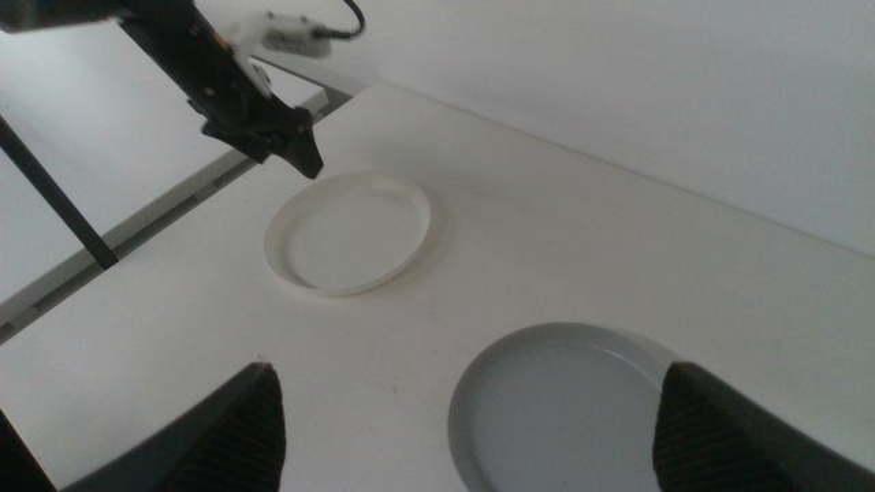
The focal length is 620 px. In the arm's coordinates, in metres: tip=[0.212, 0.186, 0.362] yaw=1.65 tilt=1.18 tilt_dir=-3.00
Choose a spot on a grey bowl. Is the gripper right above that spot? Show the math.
Grey bowl: at (574, 409)
Spot straight below the gripper: below the image
Gap right in the image ≈ 0.055 m
Gap up in the image ≈ 0.213 m
Image right, in the arm's axes = (cos(yaw), sin(yaw)) = (cos(1.65), sin(1.65)) = (-0.079, 0.997)
Image up, in the arm's axes = (-sin(yaw), cos(yaw)) = (-0.997, -0.079)
Move = gap right · image right + gap up · image up = 0.055 · (-0.079, 0.997) + 0.213 · (-0.997, -0.079) = (-0.217, 0.038) m
New position = tip + move = (0.212, 0.186) + (-0.217, 0.038) = (-0.005, 0.224) m
Distance to move = √((-0.217)² + 0.038²) = 0.220 m
Lined up (within 0.02 m)? 0.220 ≥ 0.02, so no
